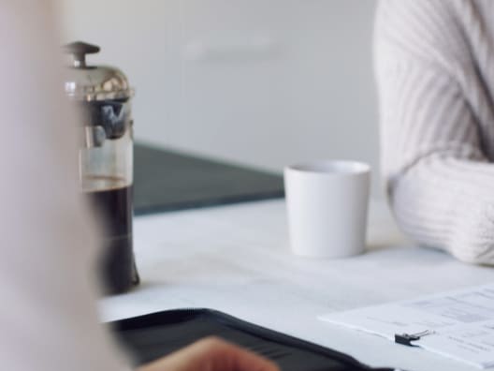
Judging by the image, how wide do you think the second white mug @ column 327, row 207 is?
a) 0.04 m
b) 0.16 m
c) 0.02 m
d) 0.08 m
d) 0.08 m

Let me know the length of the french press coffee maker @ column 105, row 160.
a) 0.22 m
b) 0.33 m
a) 0.22 m

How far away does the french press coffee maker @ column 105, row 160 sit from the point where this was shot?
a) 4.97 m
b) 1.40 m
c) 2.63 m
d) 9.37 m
b) 1.40 m

